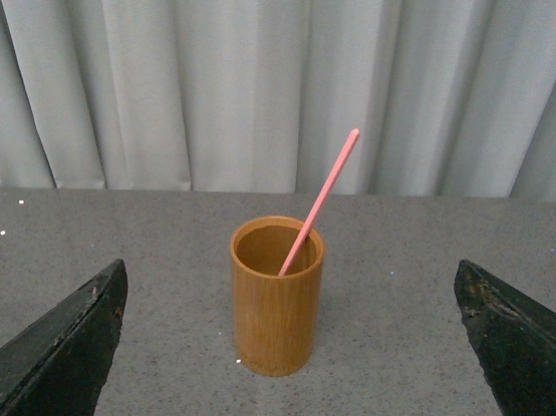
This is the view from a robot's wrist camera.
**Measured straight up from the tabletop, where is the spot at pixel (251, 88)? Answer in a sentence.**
Relative to the tabletop, the height of the spot at pixel (251, 88) is 17.3 cm.

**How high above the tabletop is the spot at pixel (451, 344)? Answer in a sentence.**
Measured up from the tabletop, the spot at pixel (451, 344) is at 0.0 cm.

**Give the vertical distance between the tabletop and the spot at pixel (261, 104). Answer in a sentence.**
Relative to the tabletop, the height of the spot at pixel (261, 104) is 15.2 cm.

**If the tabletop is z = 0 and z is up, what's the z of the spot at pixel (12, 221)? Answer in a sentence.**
Measured up from the tabletop, the spot at pixel (12, 221) is at 0.0 cm.

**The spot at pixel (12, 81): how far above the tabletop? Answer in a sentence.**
The spot at pixel (12, 81) is 18.0 cm above the tabletop.

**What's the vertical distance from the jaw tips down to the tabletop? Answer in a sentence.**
The tool tip's height over the tabletop is 28.1 cm.

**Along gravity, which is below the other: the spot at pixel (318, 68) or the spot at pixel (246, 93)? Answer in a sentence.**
The one that's lower is the spot at pixel (246, 93).

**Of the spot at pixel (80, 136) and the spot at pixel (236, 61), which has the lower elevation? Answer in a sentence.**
The one that's lower is the spot at pixel (80, 136).

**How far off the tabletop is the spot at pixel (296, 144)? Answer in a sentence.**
Relative to the tabletop, the height of the spot at pixel (296, 144) is 7.9 cm.

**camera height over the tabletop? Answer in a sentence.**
The lens's height over the tabletop is 35.2 cm.

